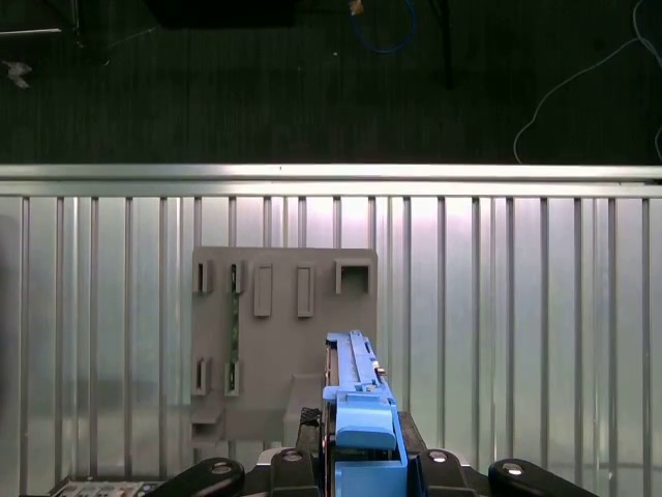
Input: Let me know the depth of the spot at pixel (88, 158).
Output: 127.4 centimetres
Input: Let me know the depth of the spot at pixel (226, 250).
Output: 45.6 centimetres
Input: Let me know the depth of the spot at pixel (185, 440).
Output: 46.4 centimetres
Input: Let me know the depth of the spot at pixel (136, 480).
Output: 45.8 centimetres
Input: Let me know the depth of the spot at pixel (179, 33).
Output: 128.0 centimetres
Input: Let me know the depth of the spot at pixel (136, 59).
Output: 127.7 centimetres
